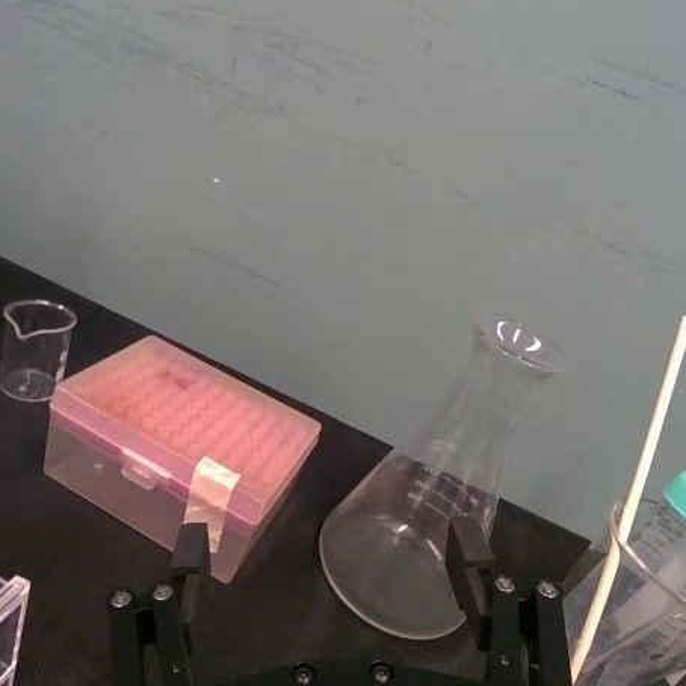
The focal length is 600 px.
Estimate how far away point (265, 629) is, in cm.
26.3
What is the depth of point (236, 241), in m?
0.705
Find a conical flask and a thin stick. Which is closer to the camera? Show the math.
Conical flask: pixel (386, 535), depth: about 28.8 cm
Thin stick: pixel (597, 606), depth: about 25.6 cm
Compare the depths: 25.6 < 28.8
Answer: thin stick
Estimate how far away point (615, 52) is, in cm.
52.6
